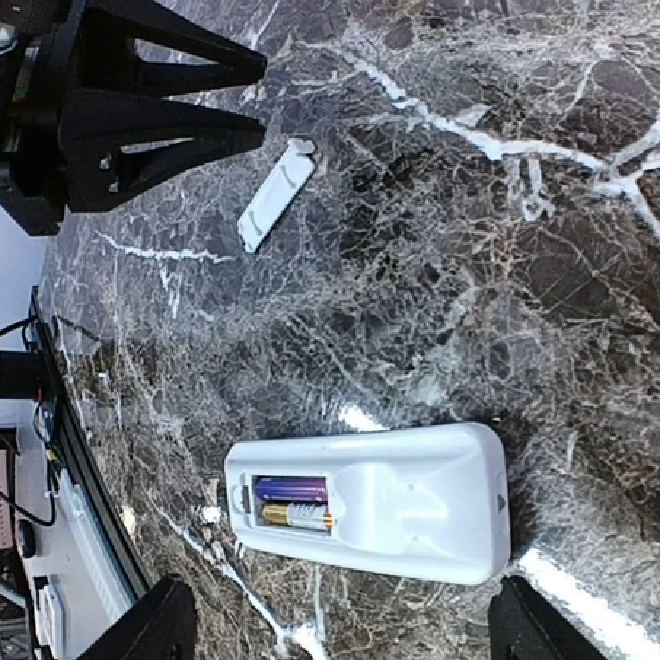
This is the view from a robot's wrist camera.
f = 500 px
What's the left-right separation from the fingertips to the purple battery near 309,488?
Left by 0.013 m
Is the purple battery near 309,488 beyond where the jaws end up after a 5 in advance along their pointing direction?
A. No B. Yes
A
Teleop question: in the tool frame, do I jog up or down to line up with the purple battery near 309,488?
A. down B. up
A
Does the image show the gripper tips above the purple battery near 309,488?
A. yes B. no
B
